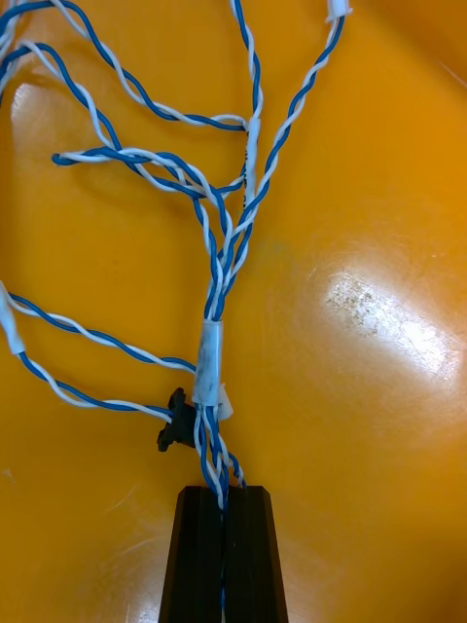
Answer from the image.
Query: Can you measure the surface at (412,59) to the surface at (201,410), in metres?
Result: Somewhere around 0.101 m.
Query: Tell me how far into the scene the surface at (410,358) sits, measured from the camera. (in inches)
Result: Roughly 4.3 in.
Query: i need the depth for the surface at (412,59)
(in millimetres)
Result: 94 mm or so.
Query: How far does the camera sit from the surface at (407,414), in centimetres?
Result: Approximately 11.1 cm.
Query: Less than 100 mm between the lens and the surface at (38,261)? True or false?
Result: true
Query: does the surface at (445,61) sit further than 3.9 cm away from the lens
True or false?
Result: true
